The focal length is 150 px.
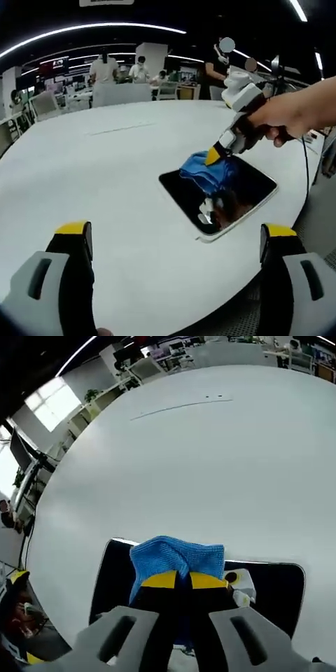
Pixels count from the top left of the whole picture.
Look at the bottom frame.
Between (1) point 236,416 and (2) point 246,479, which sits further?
(1) point 236,416

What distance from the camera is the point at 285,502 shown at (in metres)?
0.123

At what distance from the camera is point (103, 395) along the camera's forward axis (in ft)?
9.006

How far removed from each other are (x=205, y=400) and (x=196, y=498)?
28.7 cm

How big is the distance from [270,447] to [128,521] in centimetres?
22.8

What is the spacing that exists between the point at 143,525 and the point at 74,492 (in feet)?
0.810

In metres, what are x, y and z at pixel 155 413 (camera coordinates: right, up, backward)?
(-0.036, 0.248, -0.348)

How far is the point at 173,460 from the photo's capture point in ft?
0.720

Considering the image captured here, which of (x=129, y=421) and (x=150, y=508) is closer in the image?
(x=150, y=508)

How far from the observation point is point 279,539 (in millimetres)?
110

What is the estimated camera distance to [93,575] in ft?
0.575

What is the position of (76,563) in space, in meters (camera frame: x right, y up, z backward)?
(-0.156, -0.099, -0.200)

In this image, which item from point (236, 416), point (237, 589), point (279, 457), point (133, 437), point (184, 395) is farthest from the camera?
point (184, 395)

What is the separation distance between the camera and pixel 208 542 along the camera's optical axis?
5.51 inches

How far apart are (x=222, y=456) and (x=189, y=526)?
4.27 inches

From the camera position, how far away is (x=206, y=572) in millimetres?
104

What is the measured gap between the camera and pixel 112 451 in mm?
324
